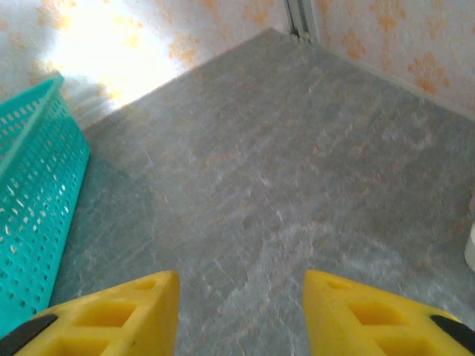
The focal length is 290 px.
**Horizontally speaking, is the teal basket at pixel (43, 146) right of the tool tip? Return a boolean.**
False

**how far forward must the claw go to be level with the teal basket
In inches, please.**
Approximately 9 in.

